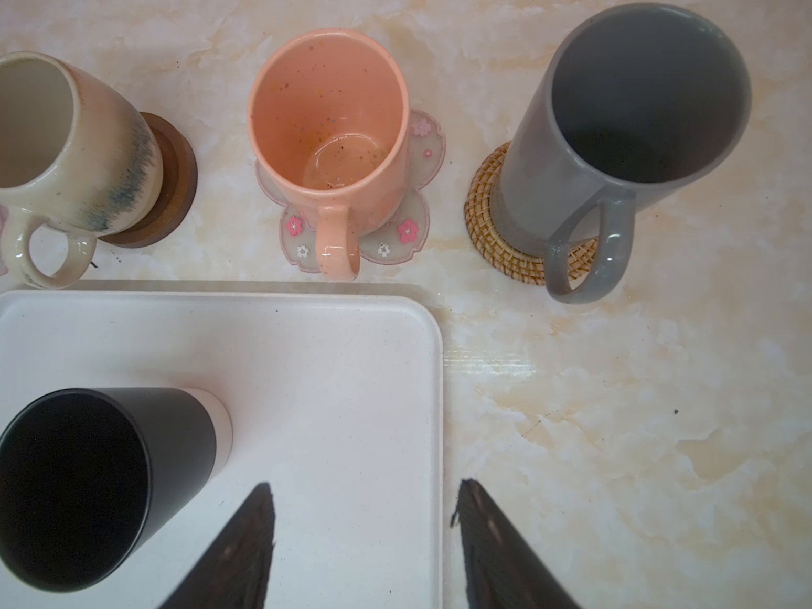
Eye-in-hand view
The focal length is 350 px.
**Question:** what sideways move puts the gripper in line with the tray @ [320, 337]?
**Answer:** Left by 3.1 centimetres.

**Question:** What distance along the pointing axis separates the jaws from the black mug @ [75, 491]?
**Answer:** 7.7 centimetres.

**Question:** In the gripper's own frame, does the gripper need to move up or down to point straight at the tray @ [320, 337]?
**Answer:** Down.

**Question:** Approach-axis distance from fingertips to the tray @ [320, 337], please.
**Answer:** 16.7 centimetres.

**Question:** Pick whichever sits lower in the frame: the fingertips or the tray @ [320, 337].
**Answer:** The fingertips.

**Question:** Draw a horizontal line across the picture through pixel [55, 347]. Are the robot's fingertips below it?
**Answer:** Yes.

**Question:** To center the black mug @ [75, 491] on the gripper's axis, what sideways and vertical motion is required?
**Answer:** Left by 16.7 centimetres and down by 9.8 centimetres.

